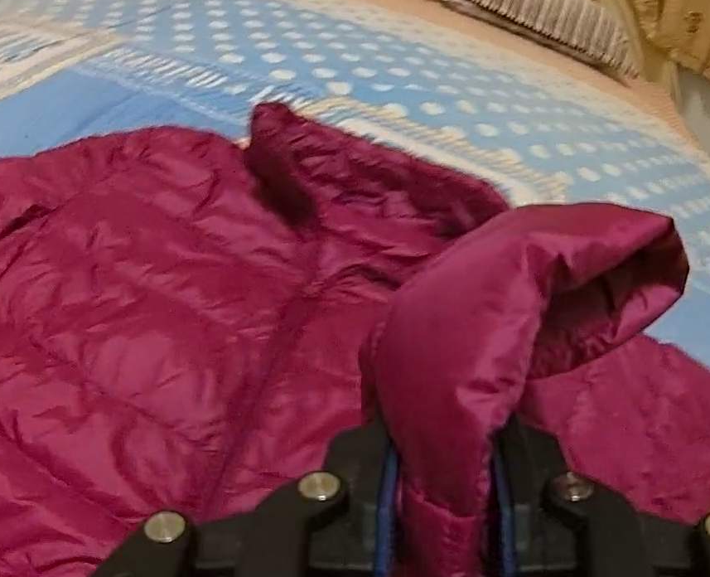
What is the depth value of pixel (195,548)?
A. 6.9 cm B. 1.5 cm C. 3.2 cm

A.

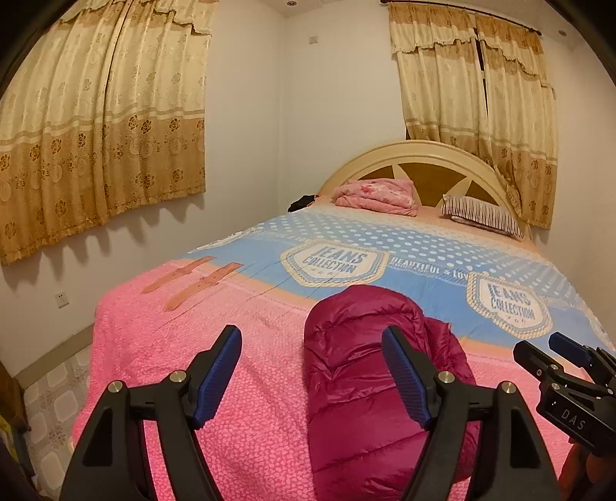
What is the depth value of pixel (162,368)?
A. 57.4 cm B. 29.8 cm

B.

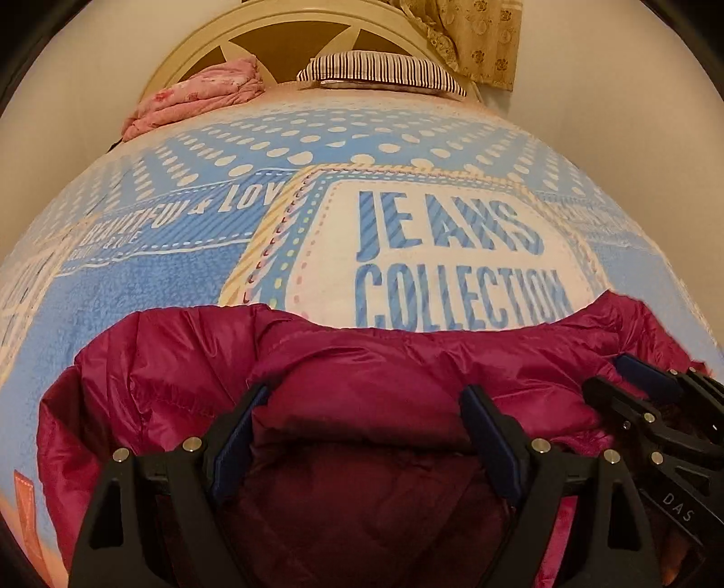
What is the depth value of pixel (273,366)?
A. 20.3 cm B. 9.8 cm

B.

